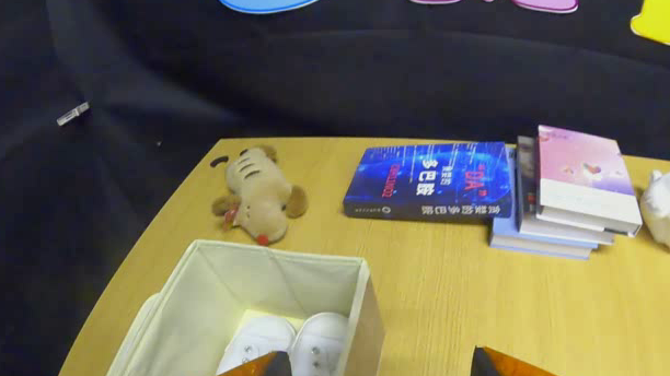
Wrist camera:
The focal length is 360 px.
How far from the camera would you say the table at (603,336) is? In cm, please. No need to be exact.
33 centimetres.
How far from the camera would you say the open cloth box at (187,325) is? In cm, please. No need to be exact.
34 centimetres.
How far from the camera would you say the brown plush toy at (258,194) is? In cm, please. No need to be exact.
61 centimetres.
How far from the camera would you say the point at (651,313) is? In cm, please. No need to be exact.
33 centimetres.
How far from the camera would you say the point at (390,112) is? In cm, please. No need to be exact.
82 centimetres.
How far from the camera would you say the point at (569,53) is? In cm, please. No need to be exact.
61 centimetres.
